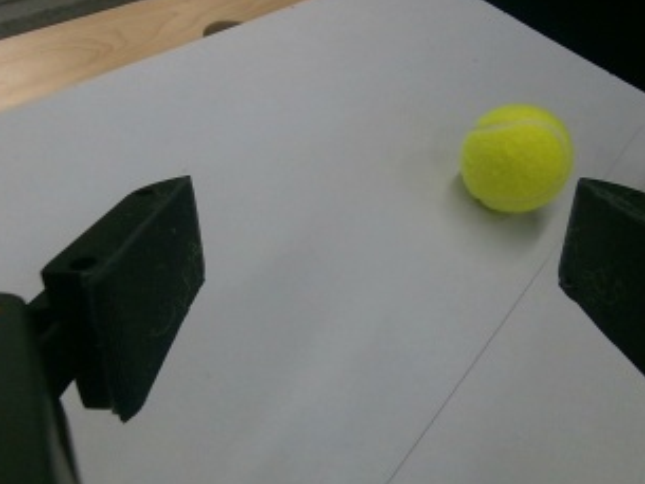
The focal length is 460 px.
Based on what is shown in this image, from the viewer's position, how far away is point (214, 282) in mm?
237

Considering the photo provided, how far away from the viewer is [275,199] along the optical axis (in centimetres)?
27.6

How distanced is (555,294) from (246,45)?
0.955 feet

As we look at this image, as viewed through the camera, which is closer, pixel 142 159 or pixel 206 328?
pixel 206 328

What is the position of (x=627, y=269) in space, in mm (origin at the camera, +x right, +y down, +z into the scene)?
(55, 5, 79)

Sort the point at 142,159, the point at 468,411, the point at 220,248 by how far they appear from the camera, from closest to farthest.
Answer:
the point at 468,411 < the point at 220,248 < the point at 142,159

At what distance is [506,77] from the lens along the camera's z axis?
40.3cm

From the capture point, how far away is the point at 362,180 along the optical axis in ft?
0.973

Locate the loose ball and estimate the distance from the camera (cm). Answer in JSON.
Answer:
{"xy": [517, 155], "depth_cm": 25.3}

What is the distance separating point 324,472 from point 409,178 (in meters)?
0.188

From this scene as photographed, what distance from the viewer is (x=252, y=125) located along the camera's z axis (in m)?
0.312

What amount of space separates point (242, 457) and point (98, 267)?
14.7cm

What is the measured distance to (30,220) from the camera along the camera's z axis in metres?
0.244

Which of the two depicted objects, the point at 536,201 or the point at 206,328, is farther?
the point at 536,201

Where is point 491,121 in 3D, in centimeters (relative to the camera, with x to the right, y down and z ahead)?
(10.1, -7.2, 26.7)

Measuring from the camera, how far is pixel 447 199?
29.9 centimetres

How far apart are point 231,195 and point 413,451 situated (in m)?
0.168

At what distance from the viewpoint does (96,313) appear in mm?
70
